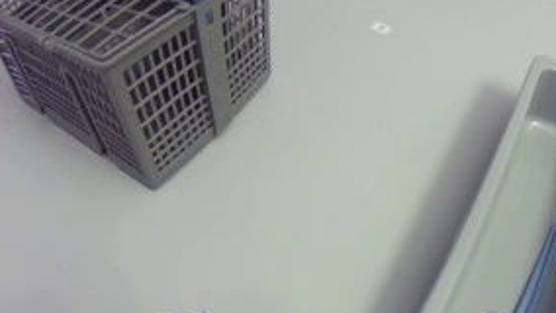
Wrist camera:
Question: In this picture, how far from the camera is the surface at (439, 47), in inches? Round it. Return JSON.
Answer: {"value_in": 16}

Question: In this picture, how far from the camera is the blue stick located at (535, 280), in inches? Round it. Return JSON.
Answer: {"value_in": 10}

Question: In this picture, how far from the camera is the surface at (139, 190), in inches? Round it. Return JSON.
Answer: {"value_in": 12}

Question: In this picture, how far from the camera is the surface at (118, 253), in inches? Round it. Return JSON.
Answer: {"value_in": 11}

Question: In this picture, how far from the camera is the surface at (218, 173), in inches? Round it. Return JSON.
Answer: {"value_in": 12}

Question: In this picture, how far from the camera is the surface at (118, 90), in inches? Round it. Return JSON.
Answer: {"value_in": 9}

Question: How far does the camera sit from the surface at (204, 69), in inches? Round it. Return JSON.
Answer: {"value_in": 11}

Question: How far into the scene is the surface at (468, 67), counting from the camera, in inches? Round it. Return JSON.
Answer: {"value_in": 15}

